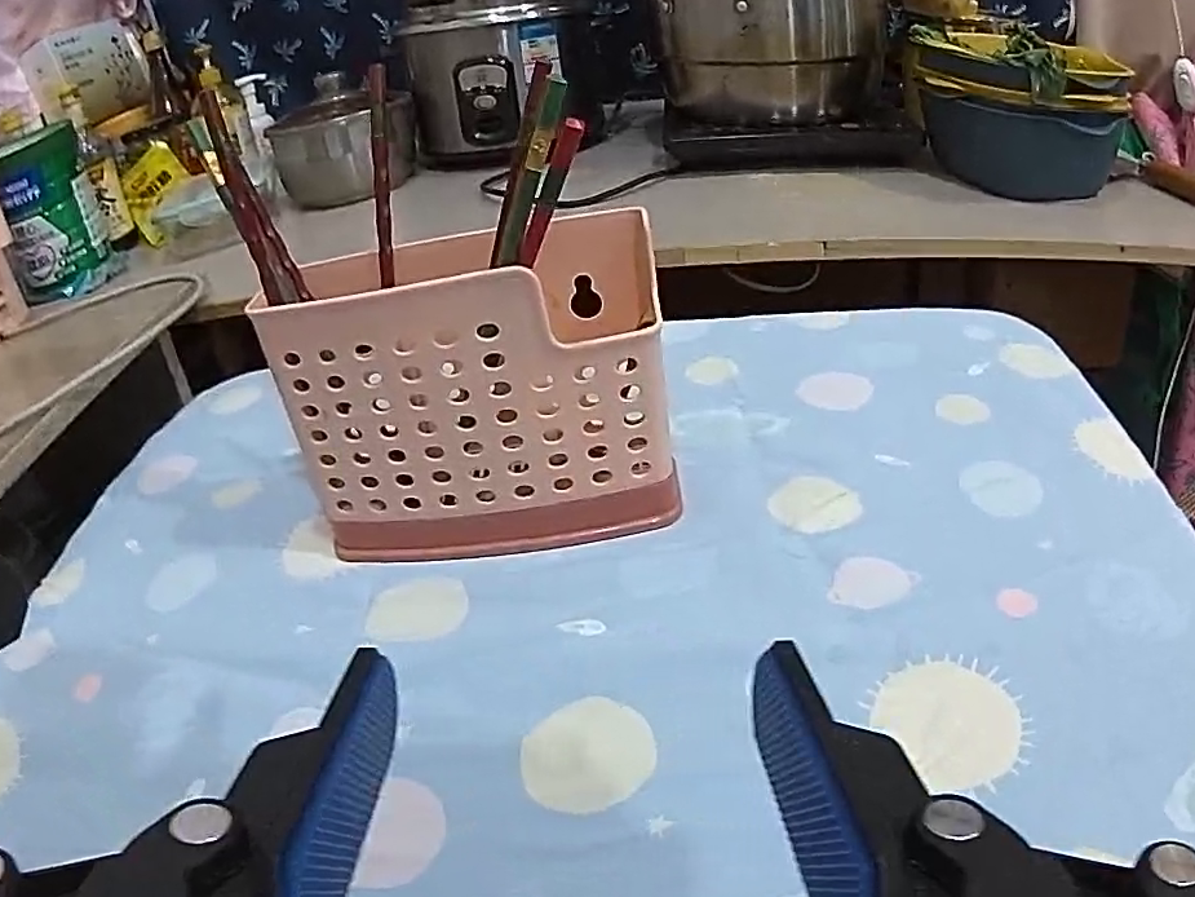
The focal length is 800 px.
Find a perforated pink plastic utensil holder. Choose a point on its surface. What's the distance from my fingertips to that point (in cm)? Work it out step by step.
Where the fingertips would meet: pixel (582, 689), depth ≈ 12.9 cm
Perforated pink plastic utensil holder: pixel (465, 407), depth ≈ 35.9 cm
Forward = object depth − fingertip depth = 35.9 − 12.9 = 23.0 cm
Right of the fingertips ≈ -5.0 cm
Down from the fingertips ≈ -6.4 cm
Total distance = √(forward² + right² + down²) = √(23.0² + (-5.0)² + (-6.4)²) = 24.4 cm
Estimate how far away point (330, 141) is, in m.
0.838
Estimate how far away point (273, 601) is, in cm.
39.2
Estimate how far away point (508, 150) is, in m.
0.892
